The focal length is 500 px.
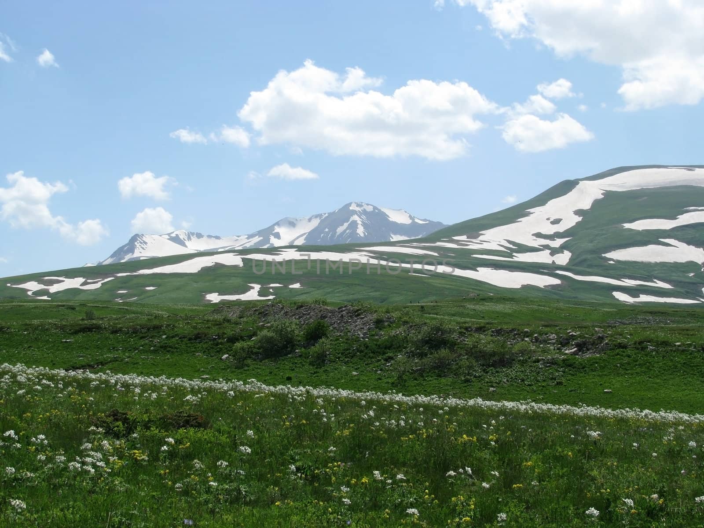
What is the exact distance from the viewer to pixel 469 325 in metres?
46.3

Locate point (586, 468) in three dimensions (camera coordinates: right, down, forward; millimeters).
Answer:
(5327, 4638, 11453)

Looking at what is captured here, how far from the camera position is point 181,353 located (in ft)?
138

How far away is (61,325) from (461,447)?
49494 mm

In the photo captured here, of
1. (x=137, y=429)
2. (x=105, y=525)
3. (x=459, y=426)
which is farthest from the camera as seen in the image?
(x=459, y=426)

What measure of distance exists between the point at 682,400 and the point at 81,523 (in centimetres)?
3294

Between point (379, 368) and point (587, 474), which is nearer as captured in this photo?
point (587, 474)

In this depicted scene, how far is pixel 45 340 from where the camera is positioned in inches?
1818

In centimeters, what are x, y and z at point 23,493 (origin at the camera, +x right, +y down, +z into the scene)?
(-514, 359, 788)

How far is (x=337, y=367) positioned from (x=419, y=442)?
25545 millimetres

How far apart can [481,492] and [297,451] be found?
4126 millimetres

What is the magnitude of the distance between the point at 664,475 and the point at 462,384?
915 inches

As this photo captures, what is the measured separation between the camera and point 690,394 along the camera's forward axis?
30.6m

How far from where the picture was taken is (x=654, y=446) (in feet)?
45.2

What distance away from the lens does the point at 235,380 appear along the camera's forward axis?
32.9 metres

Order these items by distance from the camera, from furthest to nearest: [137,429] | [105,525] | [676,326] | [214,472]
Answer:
[676,326] > [137,429] > [214,472] > [105,525]

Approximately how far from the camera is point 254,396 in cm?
1778

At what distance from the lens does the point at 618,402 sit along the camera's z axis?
3014 centimetres

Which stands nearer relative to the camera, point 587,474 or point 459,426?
point 587,474

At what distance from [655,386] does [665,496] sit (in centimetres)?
2648

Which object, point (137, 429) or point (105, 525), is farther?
point (137, 429)

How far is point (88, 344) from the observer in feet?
148

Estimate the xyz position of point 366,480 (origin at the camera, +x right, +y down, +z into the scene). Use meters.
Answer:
(0.29, 4.23, 9.85)
